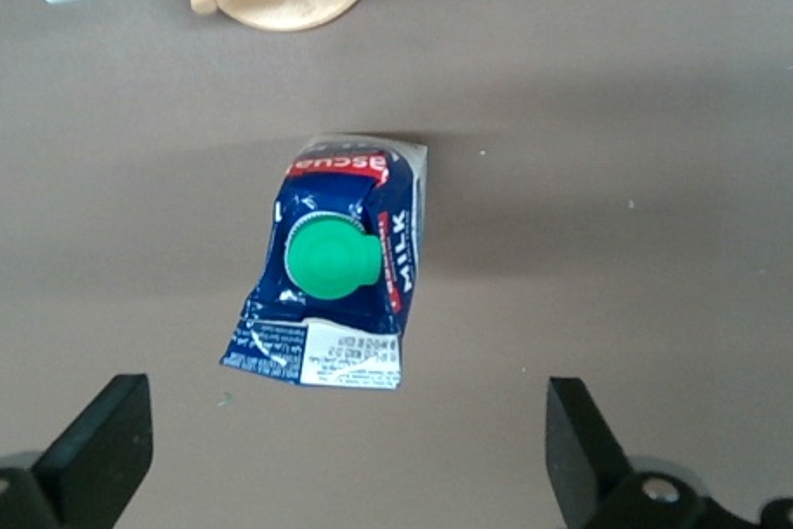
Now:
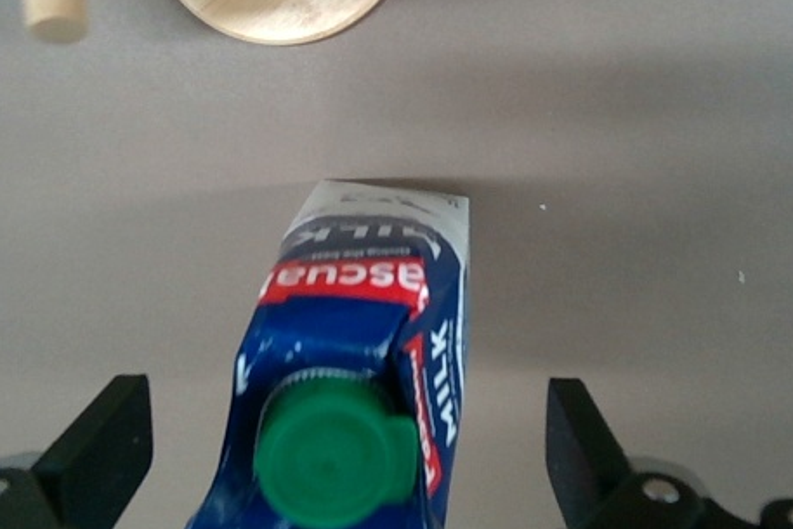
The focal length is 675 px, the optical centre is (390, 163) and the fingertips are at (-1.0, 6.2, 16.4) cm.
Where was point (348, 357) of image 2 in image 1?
[339, 207]
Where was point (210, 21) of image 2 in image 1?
[232, 13]
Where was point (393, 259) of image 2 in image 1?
[366, 154]
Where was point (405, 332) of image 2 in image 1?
[374, 196]
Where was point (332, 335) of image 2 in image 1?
[329, 194]
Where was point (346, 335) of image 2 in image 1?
[337, 195]
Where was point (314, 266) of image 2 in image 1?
[318, 159]
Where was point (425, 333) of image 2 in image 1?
[389, 214]
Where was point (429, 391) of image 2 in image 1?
[392, 252]
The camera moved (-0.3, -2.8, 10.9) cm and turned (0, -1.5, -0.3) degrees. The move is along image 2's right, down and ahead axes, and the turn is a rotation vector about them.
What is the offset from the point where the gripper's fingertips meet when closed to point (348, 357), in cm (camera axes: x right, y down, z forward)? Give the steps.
Match in image 1: (339, 207)
Lens distortion: small
Corrected for the turn = (339, 207) rotated by (0, 1.5, 0.3) degrees = (357, 207)
Disparity in y = 207 - 357 = -150 px
Pixels from centre = 207 - 163 = 44 px
Depth = (focal length * move down - pixels from centre * move ahead) / disparity = (675 * (-2.8) - 44 * 10.9) / (-150) = (-1890 - 479.6) / (-150) = -2369.6 / (-150) = 15.8 cm
Right of the camera = (x - centre x) * depth / focal length = (348 - 390) * 15.8 / 675 = -1.0 cm
Down from the camera = (y - centre y) * depth / focal length = (357 - 163) * 15.8 / 675 = 4.5 cm
Offset = (right, down, depth) - fingertips = (-1.0, 4.5, 15.8) - (-1.0, 6.2, 16.4) = (0.0, -1.7, -0.6) cm
Would the fingertips close on that exact spot? maybe
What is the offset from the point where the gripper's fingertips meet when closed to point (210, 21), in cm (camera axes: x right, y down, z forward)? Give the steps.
Match in image 1: (232, 13)
Lens distortion: small
Corrected for the turn = (232, 13) rotated by (0, 1.5, 0.3) degrees = (251, 13)
Disparity in x = 251 - 210 = 41 px
Pixels from centre = 251 - 390 = -139 px
Depth = (focal length * move right - pixels from centre * move ahead) / disparity = (675 * (-0.3) - (-139) * 10.9) / 41 = (-202.5 - (-1515.1)) / 41 = 1312.6 / 41 = 32.0 cm
Right of the camera = (x - centre x) * depth / focal length = (210 - 390) * 32.0 / 675 = -8.5 cm
Down from the camera = (y - centre y) * depth / focal length = (21 - 163) * 32.0 / 675 = -6.7 cm
Offset = (right, down, depth) - fingertips = (-8.5, -6.7, 32.0) - (-1.0, 6.2, 16.4) = (-7.5, -12.9, 15.6) cm
Would the fingertips close on that exact spot? no
